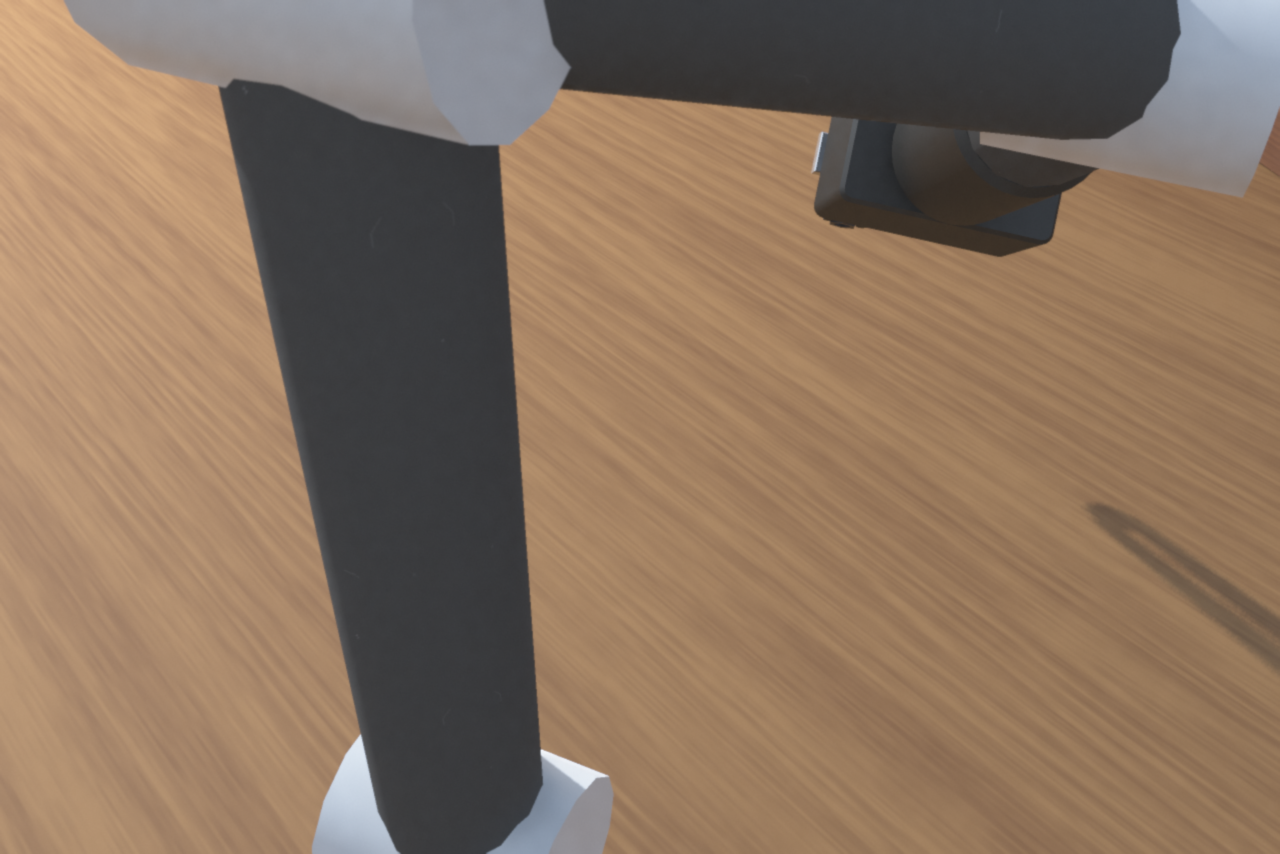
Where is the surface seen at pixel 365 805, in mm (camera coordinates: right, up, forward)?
(-80, -111, 373)

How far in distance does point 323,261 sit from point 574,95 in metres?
0.842

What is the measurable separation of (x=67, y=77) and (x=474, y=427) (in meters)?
0.946

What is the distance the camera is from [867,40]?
0.257m

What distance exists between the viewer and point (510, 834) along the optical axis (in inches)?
14.25

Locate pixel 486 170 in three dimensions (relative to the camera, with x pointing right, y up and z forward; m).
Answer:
(-0.028, 0.048, 0.236)

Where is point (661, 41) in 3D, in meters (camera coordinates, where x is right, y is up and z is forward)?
(0.004, 0.071, 0.233)

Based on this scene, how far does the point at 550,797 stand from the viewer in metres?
0.370

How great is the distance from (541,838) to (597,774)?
35 mm

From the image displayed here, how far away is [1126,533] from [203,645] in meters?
0.461

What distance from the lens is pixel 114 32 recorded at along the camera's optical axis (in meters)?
0.211

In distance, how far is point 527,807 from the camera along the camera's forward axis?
36.2 centimetres

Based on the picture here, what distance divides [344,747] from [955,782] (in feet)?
0.859

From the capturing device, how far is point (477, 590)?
29.3cm

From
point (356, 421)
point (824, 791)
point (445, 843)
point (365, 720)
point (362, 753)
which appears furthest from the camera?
point (824, 791)

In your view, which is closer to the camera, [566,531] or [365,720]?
[365,720]

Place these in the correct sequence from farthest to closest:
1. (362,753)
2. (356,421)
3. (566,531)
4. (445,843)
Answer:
(566,531), (362,753), (445,843), (356,421)

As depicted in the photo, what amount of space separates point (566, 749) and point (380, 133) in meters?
0.385

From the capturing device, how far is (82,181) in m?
0.920

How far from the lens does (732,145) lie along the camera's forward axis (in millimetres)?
975

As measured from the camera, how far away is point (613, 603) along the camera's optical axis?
2.016 ft

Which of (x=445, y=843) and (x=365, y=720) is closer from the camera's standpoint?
(x=365, y=720)

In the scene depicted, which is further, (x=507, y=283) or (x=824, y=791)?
(x=824, y=791)
